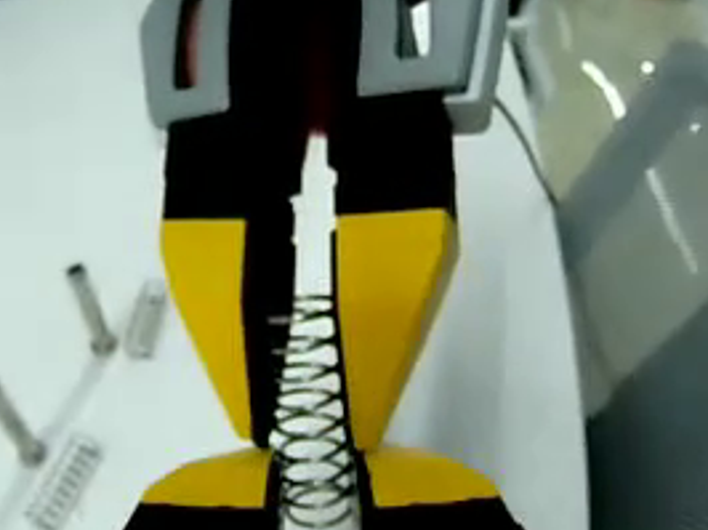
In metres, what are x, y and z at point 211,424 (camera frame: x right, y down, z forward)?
(-0.067, 0.079, 0.262)

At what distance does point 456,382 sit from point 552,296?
91mm

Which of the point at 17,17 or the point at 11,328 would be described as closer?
the point at 11,328

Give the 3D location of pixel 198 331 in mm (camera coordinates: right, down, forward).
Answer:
(-31, 14, 109)

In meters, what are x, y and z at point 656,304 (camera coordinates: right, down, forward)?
(0.187, 0.030, 0.315)

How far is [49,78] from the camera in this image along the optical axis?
612mm

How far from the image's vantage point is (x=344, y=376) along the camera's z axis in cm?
10.4

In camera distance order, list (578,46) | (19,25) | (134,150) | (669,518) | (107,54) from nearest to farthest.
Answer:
(669,518) → (134,150) → (107,54) → (19,25) → (578,46)

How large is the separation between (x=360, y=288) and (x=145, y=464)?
0.635 ft

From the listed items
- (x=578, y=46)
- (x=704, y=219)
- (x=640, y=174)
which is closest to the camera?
(x=704, y=219)

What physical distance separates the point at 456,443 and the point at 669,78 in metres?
0.27

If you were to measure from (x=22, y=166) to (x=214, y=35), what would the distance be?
432 mm

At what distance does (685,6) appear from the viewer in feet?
13.46

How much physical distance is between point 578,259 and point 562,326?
0.09 m

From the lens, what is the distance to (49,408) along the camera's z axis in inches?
10.16

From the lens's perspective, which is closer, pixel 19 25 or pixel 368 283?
pixel 368 283

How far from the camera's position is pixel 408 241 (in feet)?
0.32

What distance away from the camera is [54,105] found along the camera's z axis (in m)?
0.55

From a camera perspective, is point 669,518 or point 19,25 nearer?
point 669,518

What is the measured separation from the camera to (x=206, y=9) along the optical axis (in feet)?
0.36

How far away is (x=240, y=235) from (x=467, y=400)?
204 millimetres

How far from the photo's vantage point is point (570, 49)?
9.822ft

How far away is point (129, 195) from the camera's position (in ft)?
1.35
